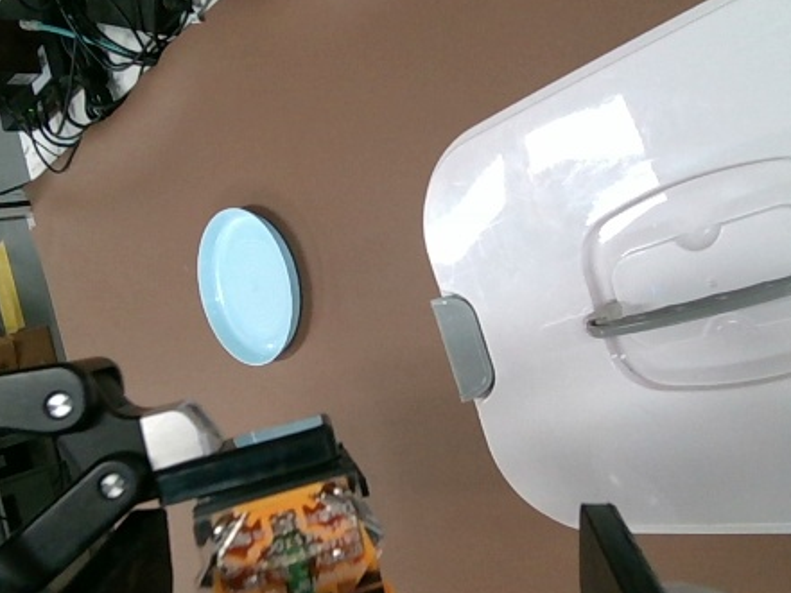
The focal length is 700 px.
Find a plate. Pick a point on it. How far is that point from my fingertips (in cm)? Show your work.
Where the fingertips would meet: at (374, 516), depth: about 16.4 cm
Plate: at (246, 269), depth: about 81.3 cm
Forward = object depth - fingertip depth = 81.3 - 16.4 = 64.9 cm
Right of the fingertips: about -19.3 cm
Down from the fingertips: about -5.4 cm
Total distance = sqrt(forward^2 + right^2 + down^2) = sqrt(64.9^2 + (-19.3)^2 + (-5.4)^2) = 67.9 cm
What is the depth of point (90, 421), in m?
0.165
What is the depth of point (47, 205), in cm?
120.7
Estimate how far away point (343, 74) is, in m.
0.671
